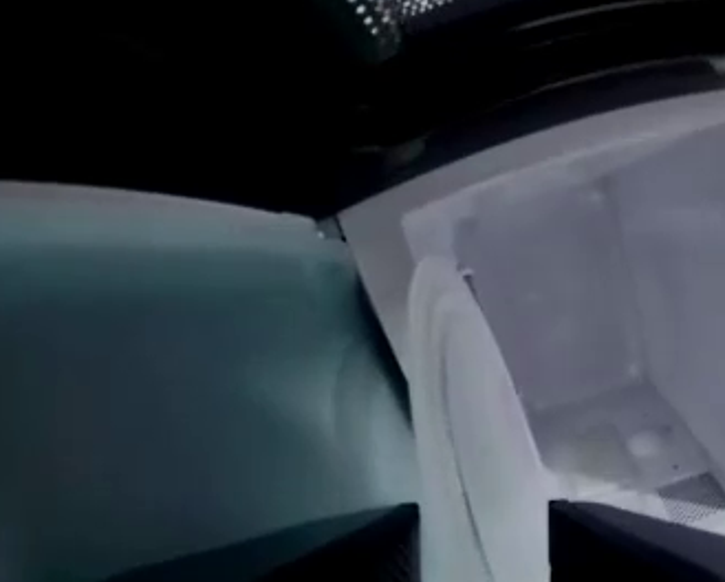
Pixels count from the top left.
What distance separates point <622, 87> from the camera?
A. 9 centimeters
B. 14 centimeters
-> A
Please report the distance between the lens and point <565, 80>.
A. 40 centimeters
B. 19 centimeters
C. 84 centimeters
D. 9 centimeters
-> D
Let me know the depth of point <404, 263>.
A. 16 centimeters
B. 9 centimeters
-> A
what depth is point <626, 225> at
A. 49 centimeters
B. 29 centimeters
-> B
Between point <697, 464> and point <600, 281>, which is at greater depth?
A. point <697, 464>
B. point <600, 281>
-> B
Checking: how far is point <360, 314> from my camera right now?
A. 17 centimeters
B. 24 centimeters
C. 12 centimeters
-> A
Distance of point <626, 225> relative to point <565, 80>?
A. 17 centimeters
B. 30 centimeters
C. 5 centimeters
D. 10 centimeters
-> B
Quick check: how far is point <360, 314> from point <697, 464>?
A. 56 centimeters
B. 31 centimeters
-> B
